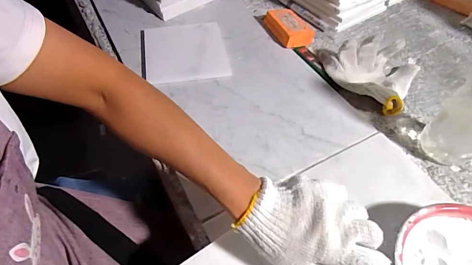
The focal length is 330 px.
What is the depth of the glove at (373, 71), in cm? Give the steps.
Edges: (315, 51), (403, 107)
Real span ≈ 18.1 cm
Apparent span = √((403 − 315)² + (107 − 51)²) = 104 px
Distance = focal length × real span ÷ apparent span = 330 × 18.1 ÷ 104 = 57.4 cm
